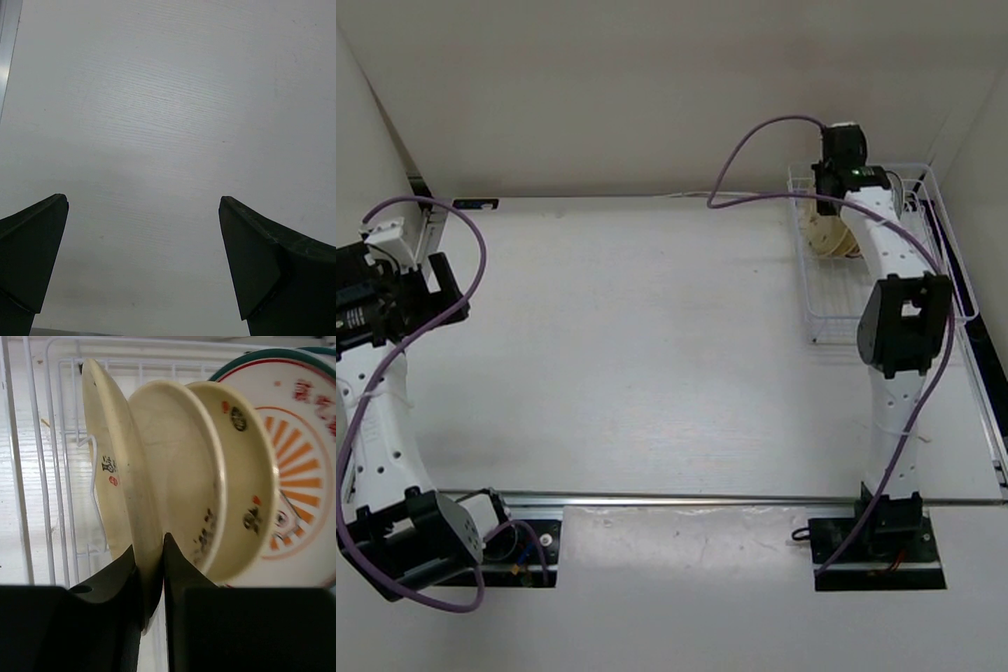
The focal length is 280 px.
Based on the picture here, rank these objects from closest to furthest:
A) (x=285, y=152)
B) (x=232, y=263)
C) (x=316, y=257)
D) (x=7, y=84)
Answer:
1. (x=316, y=257)
2. (x=232, y=263)
3. (x=7, y=84)
4. (x=285, y=152)

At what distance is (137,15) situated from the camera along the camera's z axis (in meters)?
0.38

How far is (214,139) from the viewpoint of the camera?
400mm

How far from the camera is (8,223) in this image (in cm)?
9.7

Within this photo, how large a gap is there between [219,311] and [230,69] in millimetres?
355

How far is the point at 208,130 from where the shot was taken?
1.306 ft

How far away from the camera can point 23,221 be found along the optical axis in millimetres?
100

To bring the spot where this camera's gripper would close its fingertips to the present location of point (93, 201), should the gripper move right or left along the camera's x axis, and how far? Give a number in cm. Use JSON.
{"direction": "left", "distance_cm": 8.6}

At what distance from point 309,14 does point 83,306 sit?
543mm

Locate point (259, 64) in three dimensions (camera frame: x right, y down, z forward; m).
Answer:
(0.136, -0.154, 0.415)

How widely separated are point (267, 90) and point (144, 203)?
0.25 meters

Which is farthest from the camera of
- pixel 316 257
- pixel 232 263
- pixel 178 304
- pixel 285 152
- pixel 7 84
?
pixel 285 152

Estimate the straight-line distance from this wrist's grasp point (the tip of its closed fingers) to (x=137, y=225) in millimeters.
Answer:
239

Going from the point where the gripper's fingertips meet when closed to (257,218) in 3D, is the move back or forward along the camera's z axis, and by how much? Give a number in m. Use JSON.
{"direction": "back", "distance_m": 0.041}

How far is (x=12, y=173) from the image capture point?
1.126 feet

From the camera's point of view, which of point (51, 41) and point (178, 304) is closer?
point (51, 41)

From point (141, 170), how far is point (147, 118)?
0.239 ft

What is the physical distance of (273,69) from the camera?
1.377ft

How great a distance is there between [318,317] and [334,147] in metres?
0.44

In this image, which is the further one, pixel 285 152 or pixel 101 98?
pixel 285 152

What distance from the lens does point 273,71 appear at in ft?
1.38

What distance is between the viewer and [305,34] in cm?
43.1

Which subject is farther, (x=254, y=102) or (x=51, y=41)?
(x=254, y=102)

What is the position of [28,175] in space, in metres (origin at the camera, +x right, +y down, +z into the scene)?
(-0.182, 0.010, 0.348)

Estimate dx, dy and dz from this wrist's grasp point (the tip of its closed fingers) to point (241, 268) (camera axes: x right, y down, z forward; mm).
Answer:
(45, 23, -34)

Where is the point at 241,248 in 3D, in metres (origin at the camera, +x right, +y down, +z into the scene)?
(0.030, 0.033, 0.114)

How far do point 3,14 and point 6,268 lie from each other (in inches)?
14.91
